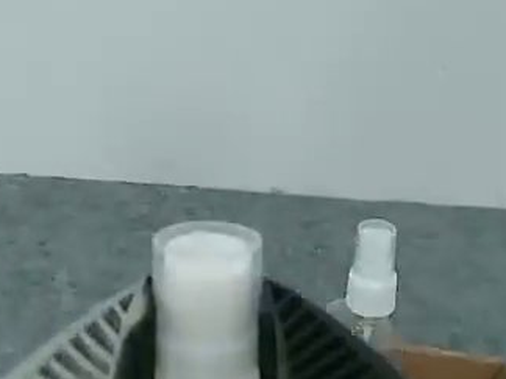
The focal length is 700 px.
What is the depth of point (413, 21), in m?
0.494
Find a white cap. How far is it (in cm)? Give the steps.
Pixel: (370, 293)
Edge pixels: (370, 220), (370, 317)
Size in the image = 317 - 220 = 97 px
Real size: about 4.5 cm
Distance from the camera = focal length * real size / size in the image = 700 * 4.5 / 97 = 32.5 cm
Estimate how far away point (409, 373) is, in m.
0.411
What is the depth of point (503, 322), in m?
0.511
